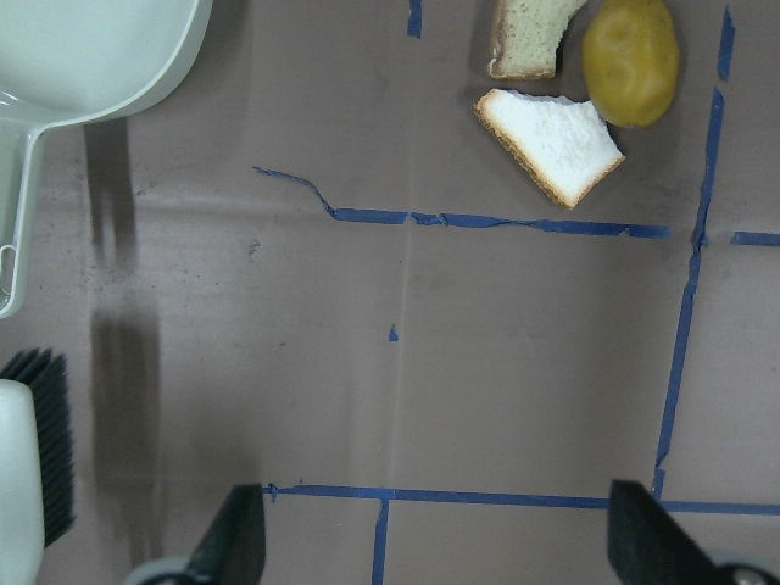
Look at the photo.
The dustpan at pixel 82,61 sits 42.7 cm from the gripper's fingertips.
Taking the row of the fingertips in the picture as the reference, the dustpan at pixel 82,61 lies above it.
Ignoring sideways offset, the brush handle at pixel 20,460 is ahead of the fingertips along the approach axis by 13.7 cm.
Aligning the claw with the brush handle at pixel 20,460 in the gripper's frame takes 21.2 cm to the left and 4.8 cm down.
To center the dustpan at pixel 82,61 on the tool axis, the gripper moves 24.6 cm to the left and 20.1 cm up.
